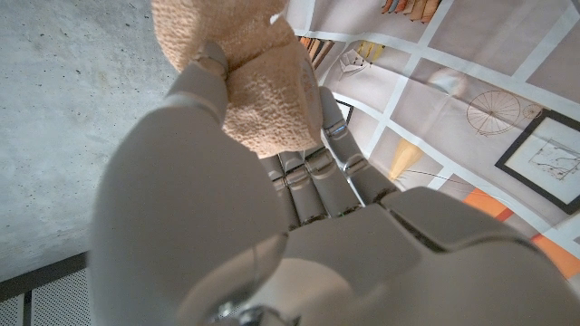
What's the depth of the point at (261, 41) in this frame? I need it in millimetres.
About 106 millimetres
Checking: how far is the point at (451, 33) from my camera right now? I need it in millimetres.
About 349 millimetres
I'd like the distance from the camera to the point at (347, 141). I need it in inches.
About 5.2 inches
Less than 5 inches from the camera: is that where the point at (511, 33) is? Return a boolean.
False
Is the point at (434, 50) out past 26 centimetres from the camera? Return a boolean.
True
